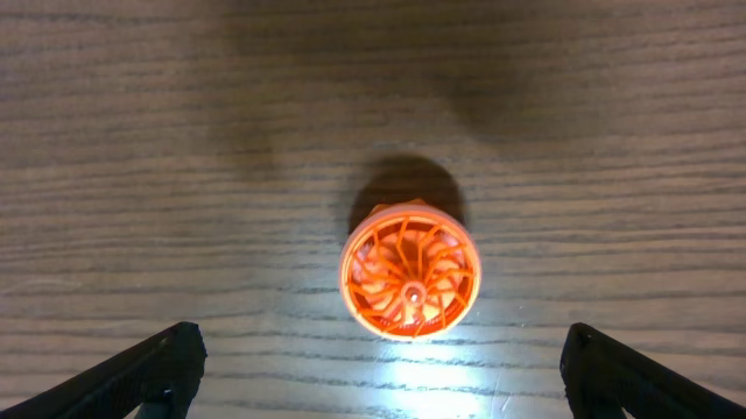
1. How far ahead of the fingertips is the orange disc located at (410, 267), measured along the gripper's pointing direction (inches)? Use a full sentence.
Looking down the gripper's axis, the fingertips are behind the orange disc located at (410, 267) by 1.6 in.
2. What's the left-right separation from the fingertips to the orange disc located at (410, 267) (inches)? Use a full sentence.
I need to move sideways to line up with the orange disc located at (410, 267), and the move is 0.5 in right.
